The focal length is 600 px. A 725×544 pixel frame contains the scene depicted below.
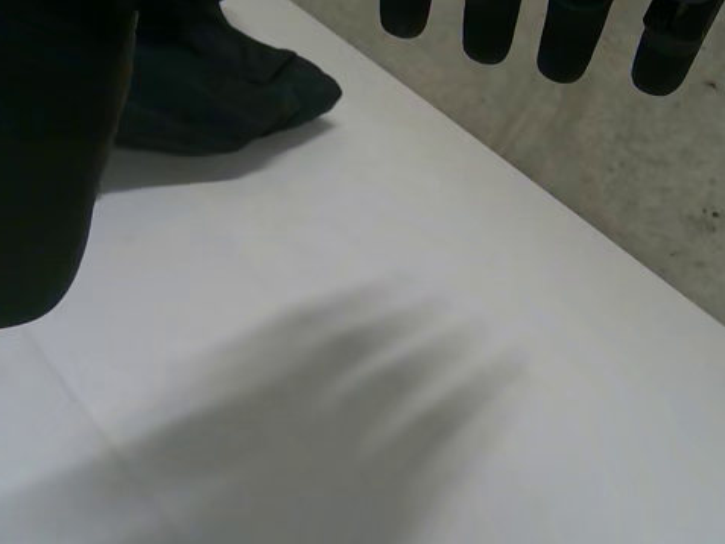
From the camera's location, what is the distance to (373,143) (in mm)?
544

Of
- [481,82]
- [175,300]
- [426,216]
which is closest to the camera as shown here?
[175,300]

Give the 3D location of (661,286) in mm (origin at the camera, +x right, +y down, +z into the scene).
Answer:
(289, 14, 568)

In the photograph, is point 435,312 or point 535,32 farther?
point 535,32

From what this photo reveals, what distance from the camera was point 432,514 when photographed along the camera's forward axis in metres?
0.31

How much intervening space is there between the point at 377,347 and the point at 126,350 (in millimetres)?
146

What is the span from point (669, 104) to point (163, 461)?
1.746 ft

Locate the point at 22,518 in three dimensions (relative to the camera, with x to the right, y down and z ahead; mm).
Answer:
(-136, 99, 241)

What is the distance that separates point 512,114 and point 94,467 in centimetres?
53.9

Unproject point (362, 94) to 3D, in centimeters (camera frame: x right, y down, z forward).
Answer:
(0.0, -18.3, 61.8)

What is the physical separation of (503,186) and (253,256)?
0.31 meters

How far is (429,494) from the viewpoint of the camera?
12.47 inches

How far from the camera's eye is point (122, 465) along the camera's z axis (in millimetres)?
269

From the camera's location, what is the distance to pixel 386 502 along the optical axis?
30.5 centimetres

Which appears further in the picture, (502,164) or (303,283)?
(502,164)

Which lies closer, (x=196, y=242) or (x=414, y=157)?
(x=196, y=242)

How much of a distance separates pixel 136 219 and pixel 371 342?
6.48 inches

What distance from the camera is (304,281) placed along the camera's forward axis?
0.39 meters

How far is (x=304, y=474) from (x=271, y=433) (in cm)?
2.7

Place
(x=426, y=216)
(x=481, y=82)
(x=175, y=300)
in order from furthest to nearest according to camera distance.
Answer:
(x=481, y=82), (x=426, y=216), (x=175, y=300)

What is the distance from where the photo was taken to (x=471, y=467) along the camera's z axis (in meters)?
0.34

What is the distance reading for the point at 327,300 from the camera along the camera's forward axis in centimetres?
38.7

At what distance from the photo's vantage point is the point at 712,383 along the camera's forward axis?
483 mm
